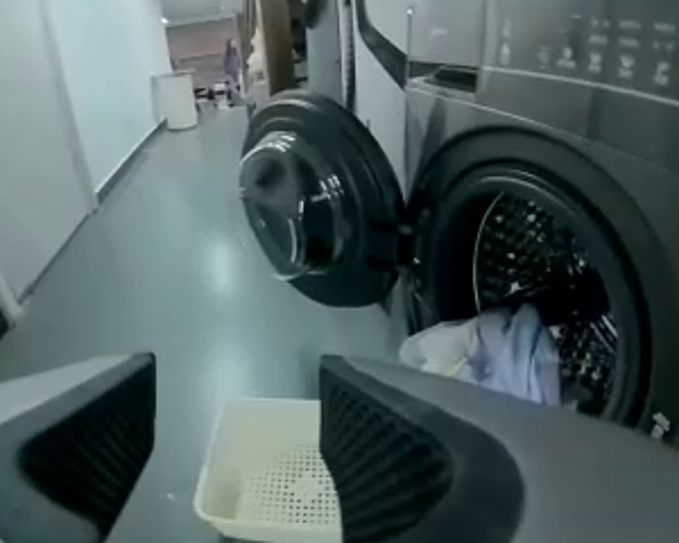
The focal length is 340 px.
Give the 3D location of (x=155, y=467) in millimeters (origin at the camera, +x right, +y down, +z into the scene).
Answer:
(-385, 472, 684)

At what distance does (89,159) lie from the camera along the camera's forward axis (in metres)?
1.70

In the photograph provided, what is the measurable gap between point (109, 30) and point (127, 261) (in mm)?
2328

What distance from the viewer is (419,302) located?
657 millimetres

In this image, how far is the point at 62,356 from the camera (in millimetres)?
877

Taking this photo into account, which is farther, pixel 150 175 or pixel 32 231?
pixel 150 175

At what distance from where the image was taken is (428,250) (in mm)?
586

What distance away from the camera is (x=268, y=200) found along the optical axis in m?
0.66

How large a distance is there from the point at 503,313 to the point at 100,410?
1.986ft

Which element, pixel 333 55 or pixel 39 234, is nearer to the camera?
pixel 333 55

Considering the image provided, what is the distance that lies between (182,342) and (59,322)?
1.663 ft

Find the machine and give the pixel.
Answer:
[641, 143]

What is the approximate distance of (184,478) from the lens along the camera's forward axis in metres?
0.68

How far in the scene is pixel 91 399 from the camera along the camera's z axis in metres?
0.06

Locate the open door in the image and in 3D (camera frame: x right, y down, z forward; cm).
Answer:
(306, 202), at (-5.5, -11.9, 59.4)

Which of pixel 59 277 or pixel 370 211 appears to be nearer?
pixel 370 211

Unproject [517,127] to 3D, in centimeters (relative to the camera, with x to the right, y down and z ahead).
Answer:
(18.6, -13.4, 32.8)

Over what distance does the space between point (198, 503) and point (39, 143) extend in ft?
5.45

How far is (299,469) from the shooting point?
723 millimetres
